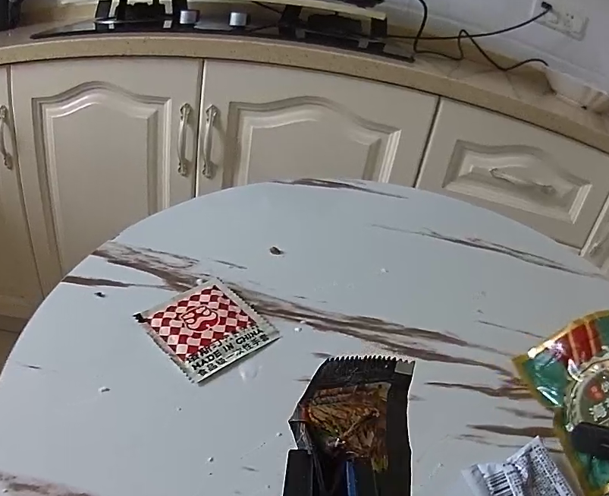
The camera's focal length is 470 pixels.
Can you see the red-and-white chequered sachet? (Y/N)

Y

Where in the image can you see the dark brown crinkled snack wrapper?

356,415

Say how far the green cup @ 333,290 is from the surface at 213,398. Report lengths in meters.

I can't find the green cup in this picture.

what depth is the surface at 475,176 at
Report lengths in meters.

roughly 0.851 meters

Point to the round white marble-look table, then give the depth in meters.

172,424, 0.222 meters

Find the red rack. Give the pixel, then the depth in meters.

There isn't a red rack in this view.

